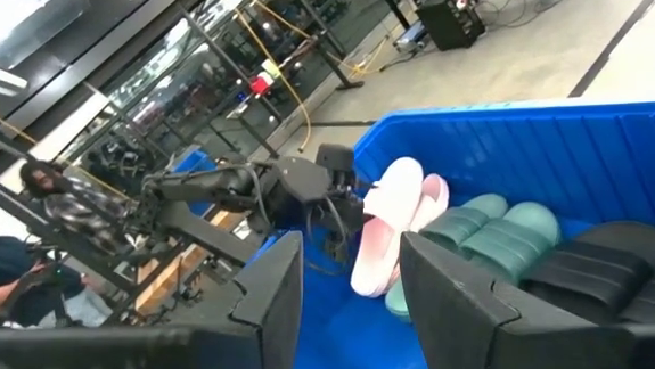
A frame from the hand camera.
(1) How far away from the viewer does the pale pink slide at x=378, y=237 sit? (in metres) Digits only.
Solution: 0.60
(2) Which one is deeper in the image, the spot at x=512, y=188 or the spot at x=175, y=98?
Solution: spot at x=175, y=98
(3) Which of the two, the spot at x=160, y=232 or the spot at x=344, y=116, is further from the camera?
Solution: spot at x=344, y=116
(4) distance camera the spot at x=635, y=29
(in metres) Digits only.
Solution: 2.01
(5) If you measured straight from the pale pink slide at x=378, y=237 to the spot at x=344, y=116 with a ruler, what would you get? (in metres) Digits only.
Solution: 3.63
